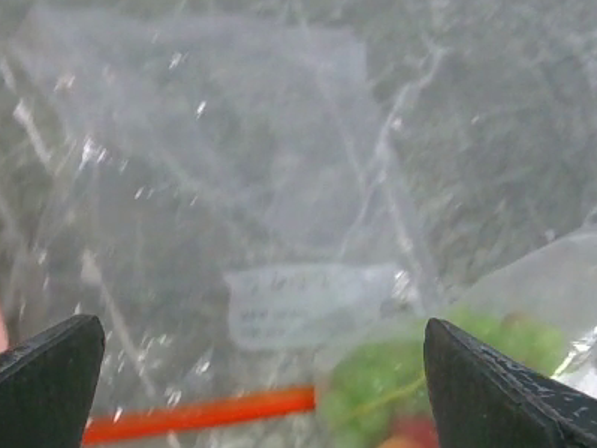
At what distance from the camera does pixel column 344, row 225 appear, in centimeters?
41.0 cm
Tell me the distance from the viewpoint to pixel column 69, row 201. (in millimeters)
360 mm
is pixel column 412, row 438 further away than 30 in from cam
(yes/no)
no
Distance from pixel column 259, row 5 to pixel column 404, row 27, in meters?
0.133 m
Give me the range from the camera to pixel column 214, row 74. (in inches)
17.5 in
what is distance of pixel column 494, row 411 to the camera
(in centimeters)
10.1 cm
